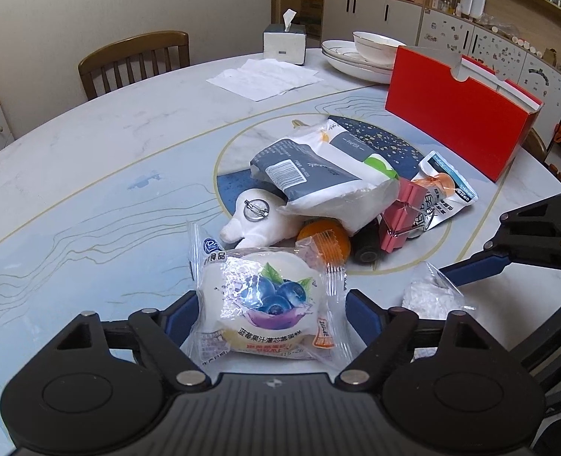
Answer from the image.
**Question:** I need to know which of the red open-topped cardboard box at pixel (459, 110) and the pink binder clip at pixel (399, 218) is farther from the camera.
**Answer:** red open-topped cardboard box

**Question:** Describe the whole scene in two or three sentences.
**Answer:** A large pale table with blue and tan line patterns holds a small cluster of wrapped items, with black gripper fingers in the foreground around a clear packet. A red box, white dishes and a tissue box sit further back. A wooden chair and light cabinets are in the background.

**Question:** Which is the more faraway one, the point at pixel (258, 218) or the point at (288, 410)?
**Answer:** point at pixel (258, 218)

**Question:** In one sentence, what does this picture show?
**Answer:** A black gripper is at a clear plastic packet with a blue and purple print, in front of a pile of small packaged items on a table.

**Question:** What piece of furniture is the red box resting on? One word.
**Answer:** Table

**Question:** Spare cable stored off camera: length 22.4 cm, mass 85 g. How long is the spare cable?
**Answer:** The spare cable is 22.4 cm long.

